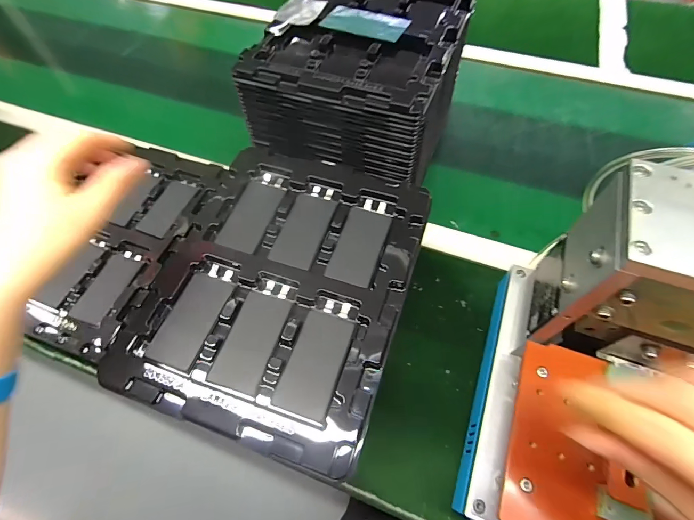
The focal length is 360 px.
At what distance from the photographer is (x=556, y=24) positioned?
81.6 cm

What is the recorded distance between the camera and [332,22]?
440mm

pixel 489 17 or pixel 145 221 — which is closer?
pixel 145 221

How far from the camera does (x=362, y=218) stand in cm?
36.4

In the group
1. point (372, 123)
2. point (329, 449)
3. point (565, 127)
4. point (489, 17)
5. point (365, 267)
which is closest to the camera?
point (329, 449)

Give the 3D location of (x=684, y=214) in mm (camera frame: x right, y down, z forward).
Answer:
(199, -27, 212)

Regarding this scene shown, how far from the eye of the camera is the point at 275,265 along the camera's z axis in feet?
1.117

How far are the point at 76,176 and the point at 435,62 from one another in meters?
0.357

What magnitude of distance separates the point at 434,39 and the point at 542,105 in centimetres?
33.7

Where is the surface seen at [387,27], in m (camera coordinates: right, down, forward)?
(0.048, -0.276, 0.428)

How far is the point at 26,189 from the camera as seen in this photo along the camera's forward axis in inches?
9.79

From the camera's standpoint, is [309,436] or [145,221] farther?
[145,221]

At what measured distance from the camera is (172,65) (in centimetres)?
79.9

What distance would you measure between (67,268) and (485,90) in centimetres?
70.9

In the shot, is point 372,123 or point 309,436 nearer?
point 309,436

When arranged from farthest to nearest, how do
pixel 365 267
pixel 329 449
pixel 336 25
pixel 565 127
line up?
pixel 565 127 → pixel 336 25 → pixel 365 267 → pixel 329 449

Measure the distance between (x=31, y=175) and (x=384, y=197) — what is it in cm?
28.7

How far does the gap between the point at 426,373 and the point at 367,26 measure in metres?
0.414

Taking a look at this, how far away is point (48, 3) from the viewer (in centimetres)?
107.3

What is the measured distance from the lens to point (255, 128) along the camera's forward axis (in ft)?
1.440

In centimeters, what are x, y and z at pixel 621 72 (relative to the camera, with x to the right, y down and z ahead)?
(51.0, -34.9, 66.9)

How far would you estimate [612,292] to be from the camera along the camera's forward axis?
22.2 centimetres

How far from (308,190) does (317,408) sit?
0.721 ft
